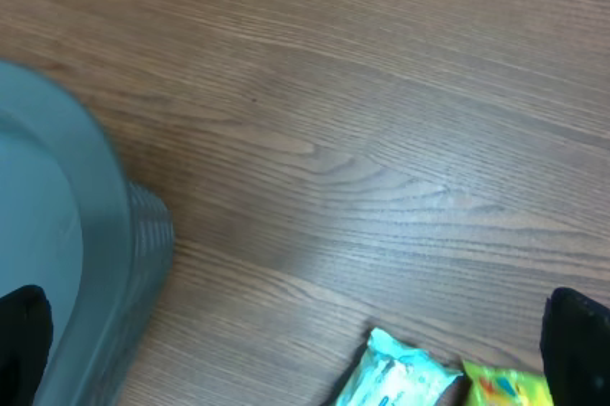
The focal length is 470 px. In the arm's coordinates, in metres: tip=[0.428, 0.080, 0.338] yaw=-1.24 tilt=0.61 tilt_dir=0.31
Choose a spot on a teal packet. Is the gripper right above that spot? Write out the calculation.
Teal packet: pixel (397, 377)
Going straight down, the gripper lands at: (282, 239)
Error right in the picture ≈ 0.097 m
Error up in the picture ≈ -0.112 m
Picture right, in the arm's axes = (cos(yaw), sin(yaw)) = (cos(-1.24), sin(-1.24)) = (0.325, -0.946)
Picture up, in the arm's axes = (-sin(yaw), cos(yaw)) = (0.946, 0.325)
Move = error right × picture right + error up × picture up = 0.097 × (0.325, -0.946) + (-0.112) × (0.946, 0.325) = (-0.074, -0.128) m
Target = tip + move = (0.428, 0.080) + (-0.074, -0.128) = (0.354, -0.048) m
Distance to move = √((-0.074)² + (-0.128)²) = 0.148 m
Lined up (within 0.02 m)? 0.148 ≥ 0.02, so no
